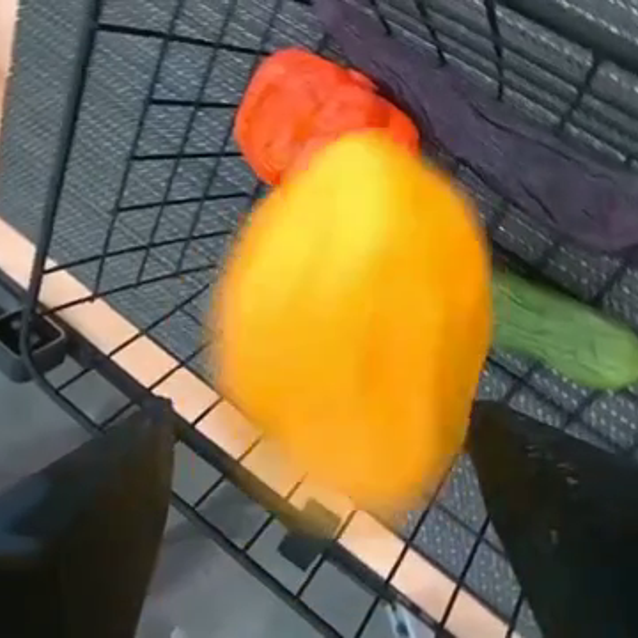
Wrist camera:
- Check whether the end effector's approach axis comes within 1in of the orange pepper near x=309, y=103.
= no
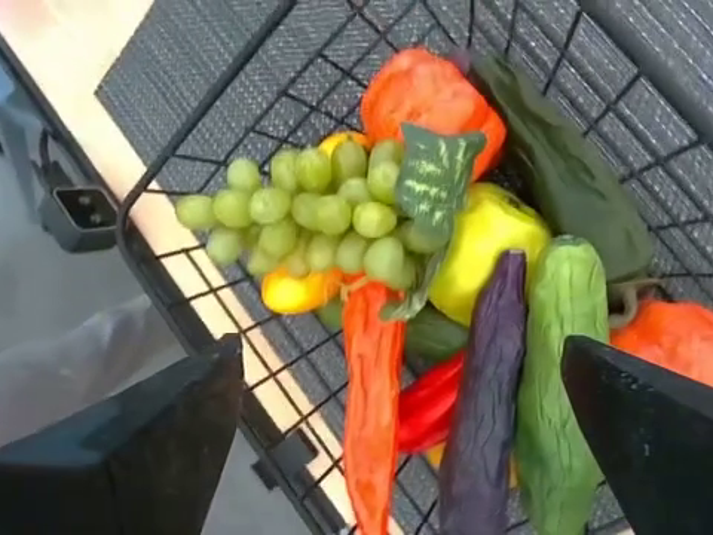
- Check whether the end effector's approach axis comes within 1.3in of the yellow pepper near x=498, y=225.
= no
